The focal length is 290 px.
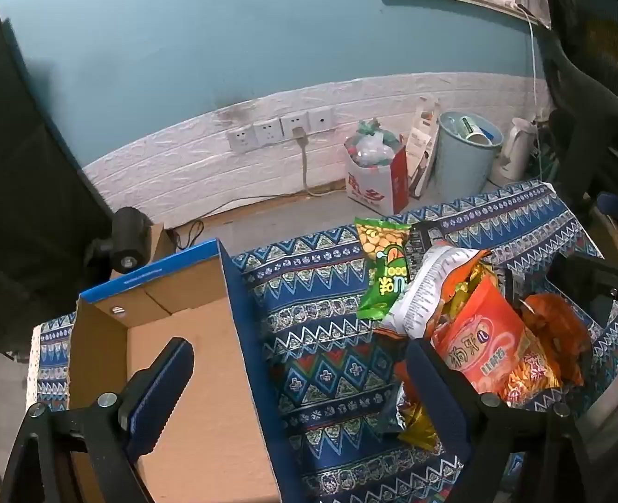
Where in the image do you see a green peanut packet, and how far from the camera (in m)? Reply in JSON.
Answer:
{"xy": [381, 268], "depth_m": 0.339}

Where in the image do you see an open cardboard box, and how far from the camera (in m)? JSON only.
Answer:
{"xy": [198, 393], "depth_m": 0.315}

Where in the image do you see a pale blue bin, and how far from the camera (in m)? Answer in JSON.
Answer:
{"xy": [463, 156], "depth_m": 0.804}

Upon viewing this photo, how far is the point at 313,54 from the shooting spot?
2.201 ft

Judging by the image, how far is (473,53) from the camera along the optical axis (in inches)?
28.11

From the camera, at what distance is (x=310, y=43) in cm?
64.3

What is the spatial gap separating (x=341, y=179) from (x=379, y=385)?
2.839 ft

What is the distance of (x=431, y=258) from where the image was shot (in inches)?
12.31

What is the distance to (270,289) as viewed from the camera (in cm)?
38.5

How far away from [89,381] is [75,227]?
637 mm

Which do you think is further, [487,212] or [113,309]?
[487,212]

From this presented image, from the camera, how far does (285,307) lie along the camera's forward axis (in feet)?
1.187

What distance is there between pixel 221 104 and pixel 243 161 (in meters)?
0.214

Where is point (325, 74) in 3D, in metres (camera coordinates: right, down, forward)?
(0.054, -0.524, 0.730)

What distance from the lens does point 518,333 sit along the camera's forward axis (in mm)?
241

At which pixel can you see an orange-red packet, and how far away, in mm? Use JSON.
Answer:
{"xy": [493, 347], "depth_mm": 240}

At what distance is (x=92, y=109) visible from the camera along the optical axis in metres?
0.580

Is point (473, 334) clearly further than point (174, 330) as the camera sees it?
No

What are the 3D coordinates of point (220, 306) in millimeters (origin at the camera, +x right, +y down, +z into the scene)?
(-126, 78, 388)

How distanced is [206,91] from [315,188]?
0.528 meters

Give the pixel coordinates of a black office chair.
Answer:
(616, 87)

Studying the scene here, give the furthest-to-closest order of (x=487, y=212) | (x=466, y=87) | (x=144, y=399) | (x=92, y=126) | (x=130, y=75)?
(x=466, y=87) → (x=92, y=126) → (x=130, y=75) → (x=487, y=212) → (x=144, y=399)

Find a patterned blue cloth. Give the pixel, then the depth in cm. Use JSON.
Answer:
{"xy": [333, 366], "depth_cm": 31.3}
